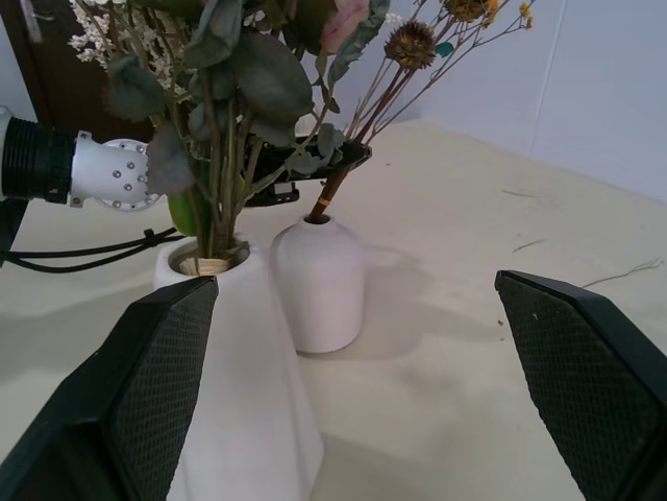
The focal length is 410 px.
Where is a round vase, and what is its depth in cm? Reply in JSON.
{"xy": [318, 282], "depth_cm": 27.6}
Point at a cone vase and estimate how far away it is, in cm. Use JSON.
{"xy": [251, 428], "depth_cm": 16.3}
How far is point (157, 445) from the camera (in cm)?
6.7
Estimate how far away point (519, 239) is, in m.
0.470
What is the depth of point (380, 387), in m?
0.283
